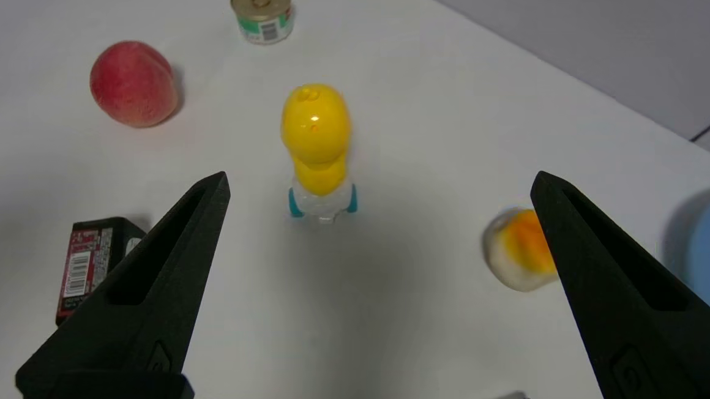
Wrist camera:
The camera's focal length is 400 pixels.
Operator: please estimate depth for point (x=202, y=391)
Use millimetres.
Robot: approx. 281 millimetres
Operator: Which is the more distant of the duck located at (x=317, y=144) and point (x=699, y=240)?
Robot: point (x=699, y=240)
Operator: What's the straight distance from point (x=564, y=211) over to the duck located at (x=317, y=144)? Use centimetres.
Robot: approx. 18.1 centimetres
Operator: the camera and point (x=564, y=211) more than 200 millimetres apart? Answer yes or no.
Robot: no
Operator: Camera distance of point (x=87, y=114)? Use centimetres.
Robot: approx. 39.7 centimetres
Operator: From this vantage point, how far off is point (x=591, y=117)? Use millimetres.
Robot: approx. 410 millimetres
